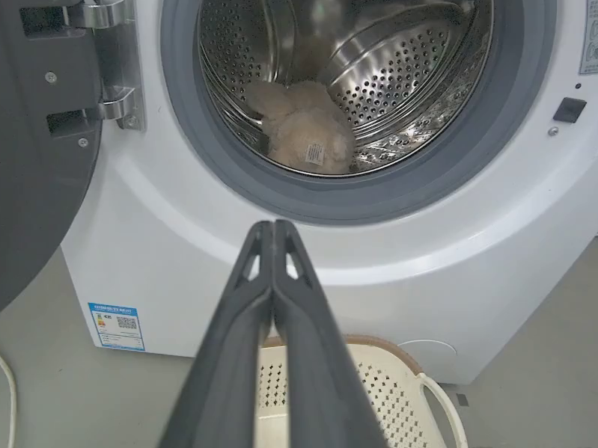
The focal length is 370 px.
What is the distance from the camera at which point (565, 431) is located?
1.982 feet

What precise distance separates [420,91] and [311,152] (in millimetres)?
319

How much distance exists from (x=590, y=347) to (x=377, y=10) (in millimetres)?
771

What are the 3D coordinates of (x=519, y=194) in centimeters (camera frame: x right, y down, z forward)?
(23.3, -3.1, 39.4)

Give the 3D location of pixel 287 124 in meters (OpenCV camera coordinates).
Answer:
(-0.020, -0.151, 0.550)

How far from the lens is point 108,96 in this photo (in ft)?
1.026

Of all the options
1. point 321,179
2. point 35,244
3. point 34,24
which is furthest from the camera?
point 321,179

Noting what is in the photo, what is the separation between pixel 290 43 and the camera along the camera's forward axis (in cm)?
64.2

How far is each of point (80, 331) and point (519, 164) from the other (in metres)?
0.680

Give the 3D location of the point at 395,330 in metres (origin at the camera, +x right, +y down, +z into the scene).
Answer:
(0.130, 0.147, 0.513)

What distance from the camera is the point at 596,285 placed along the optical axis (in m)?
0.883

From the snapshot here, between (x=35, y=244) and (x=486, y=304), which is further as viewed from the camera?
(x=486, y=304)

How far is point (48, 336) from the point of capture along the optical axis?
1.932 ft

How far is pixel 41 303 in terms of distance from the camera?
0.632m

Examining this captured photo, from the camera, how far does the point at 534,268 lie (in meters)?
0.436

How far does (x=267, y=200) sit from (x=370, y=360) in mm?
276

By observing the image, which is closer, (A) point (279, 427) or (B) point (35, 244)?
(B) point (35, 244)

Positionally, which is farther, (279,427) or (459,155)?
(279,427)

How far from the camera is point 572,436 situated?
23.58 inches

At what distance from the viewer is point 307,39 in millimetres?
647

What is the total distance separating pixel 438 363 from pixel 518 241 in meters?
0.248

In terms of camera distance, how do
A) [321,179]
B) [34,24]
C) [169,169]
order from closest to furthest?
[34,24], [169,169], [321,179]

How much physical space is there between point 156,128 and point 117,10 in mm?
108
